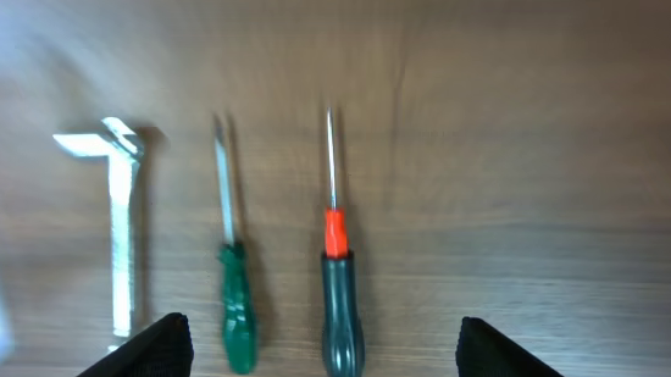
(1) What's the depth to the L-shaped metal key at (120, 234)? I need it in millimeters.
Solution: 209 mm
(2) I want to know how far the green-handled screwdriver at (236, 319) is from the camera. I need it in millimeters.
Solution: 203 mm
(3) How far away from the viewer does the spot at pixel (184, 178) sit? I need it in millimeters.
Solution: 204 mm
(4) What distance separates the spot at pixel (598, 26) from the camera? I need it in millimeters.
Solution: 189 mm
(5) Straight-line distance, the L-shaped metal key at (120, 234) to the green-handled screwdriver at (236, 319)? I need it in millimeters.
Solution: 78 mm
